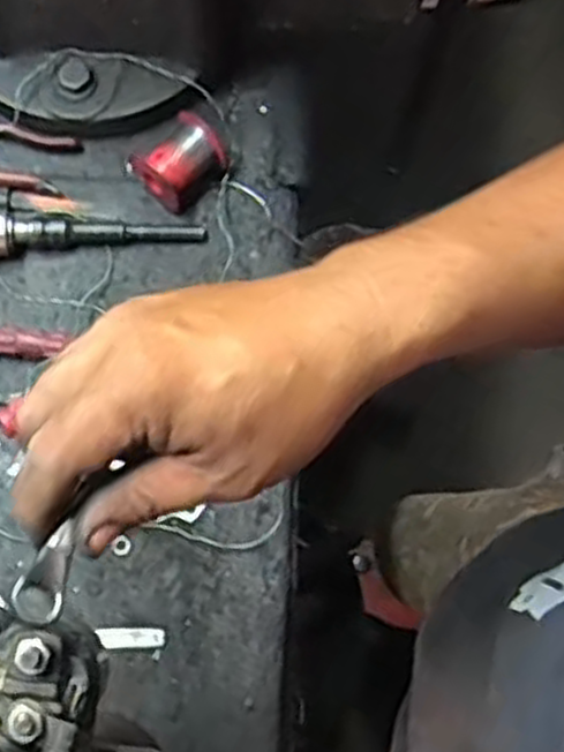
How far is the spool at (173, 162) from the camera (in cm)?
71.1
